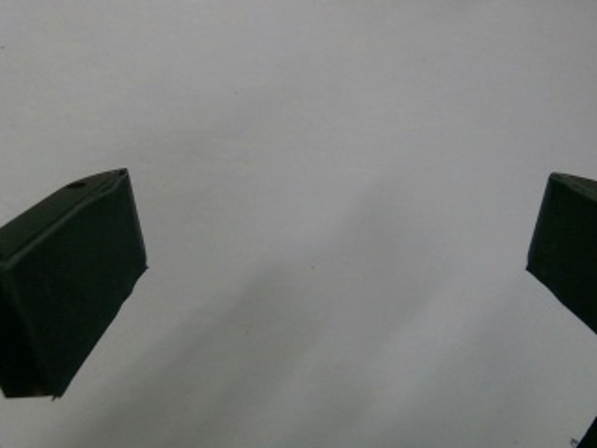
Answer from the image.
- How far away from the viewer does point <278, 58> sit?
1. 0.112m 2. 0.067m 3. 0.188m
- 3
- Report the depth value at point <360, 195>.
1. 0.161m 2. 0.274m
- 1
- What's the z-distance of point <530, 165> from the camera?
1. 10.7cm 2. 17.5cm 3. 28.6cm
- 2
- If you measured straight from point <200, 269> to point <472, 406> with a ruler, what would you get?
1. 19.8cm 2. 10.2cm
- 2
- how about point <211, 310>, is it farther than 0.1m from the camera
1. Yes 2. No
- 1
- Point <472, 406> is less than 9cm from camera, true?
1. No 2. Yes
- 1
